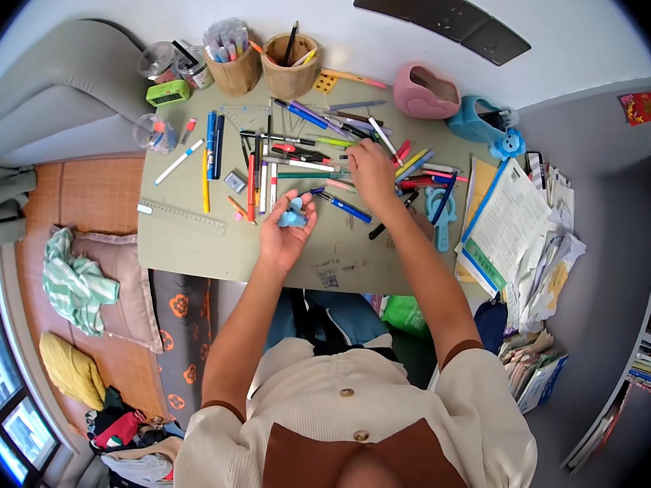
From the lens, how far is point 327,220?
466 mm

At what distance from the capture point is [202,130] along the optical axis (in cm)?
40.2

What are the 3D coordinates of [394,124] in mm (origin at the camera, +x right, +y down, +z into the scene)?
(143, -245, 457)

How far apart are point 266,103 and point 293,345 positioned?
44.7 cm

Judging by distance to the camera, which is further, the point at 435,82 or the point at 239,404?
the point at 435,82

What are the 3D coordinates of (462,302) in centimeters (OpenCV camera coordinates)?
(20.0, 8.5, 31.9)

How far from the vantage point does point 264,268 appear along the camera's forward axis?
37.5 centimetres

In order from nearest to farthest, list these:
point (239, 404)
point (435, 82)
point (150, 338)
point (239, 404) < point (435, 82) < point (150, 338)

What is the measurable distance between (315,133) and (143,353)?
0.97 m

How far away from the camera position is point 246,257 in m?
0.44

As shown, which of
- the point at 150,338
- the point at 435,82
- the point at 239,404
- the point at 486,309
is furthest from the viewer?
the point at 150,338

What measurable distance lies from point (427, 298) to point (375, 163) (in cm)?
21.9

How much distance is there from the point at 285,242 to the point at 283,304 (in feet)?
0.91

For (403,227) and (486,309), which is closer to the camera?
(403,227)

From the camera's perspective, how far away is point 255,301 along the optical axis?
13.78 inches

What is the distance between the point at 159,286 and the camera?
698mm

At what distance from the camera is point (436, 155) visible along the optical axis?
1.553 feet

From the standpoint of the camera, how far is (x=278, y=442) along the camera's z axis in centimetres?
15.8

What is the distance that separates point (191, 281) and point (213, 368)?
574 millimetres

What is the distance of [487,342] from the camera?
53.7cm

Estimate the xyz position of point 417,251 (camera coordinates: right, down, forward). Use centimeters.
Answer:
(13.6, 1.1, 35.0)

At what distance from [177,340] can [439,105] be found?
100.9 cm

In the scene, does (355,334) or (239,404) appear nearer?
(239,404)
